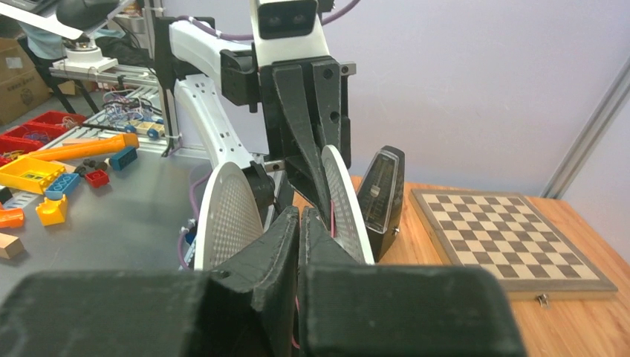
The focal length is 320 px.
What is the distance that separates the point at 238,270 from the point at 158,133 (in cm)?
90.0

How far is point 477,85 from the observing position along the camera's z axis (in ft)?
2.377

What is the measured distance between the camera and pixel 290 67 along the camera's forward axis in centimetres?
23.6

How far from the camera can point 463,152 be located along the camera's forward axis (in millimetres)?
813

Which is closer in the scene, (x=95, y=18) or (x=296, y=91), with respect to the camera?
(x=296, y=91)

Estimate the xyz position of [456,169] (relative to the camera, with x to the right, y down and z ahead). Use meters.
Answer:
(0.383, -0.020, 0.840)

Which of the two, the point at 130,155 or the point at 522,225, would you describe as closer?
the point at 522,225

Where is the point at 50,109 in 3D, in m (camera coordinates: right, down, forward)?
(-2.190, -0.562, 2.647)

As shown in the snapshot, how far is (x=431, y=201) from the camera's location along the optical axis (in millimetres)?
722

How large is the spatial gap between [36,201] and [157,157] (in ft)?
0.831

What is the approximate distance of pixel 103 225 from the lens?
1.912 ft

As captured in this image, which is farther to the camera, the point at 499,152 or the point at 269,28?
the point at 499,152

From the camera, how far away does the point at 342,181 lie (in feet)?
0.575

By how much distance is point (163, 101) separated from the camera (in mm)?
773

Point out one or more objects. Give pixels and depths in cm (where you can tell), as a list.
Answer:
- wire (296,344)
- chessboard (505,238): 64.0 cm
- black metronome-like case (382,193): 54.2 cm

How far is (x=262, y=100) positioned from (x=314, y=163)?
0.224 ft

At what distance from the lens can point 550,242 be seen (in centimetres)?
64.3

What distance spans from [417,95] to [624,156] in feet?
1.512
